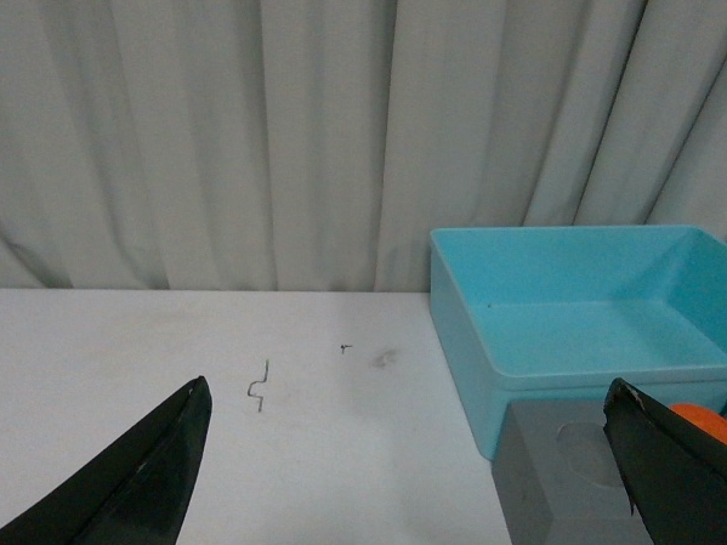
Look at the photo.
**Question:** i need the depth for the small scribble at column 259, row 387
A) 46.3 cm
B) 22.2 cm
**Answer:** A)

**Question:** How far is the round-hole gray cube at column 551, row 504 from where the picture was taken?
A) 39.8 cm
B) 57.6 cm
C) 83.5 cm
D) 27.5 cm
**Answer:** D)

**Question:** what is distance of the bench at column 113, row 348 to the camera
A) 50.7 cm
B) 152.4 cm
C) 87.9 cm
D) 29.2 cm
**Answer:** A)

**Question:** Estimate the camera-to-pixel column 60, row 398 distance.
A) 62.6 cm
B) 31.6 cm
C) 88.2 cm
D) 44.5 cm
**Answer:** D)

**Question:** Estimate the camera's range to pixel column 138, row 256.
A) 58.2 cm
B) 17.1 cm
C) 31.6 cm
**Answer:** A)

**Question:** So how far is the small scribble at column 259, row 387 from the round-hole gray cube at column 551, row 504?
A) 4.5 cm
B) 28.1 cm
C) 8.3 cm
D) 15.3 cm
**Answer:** B)

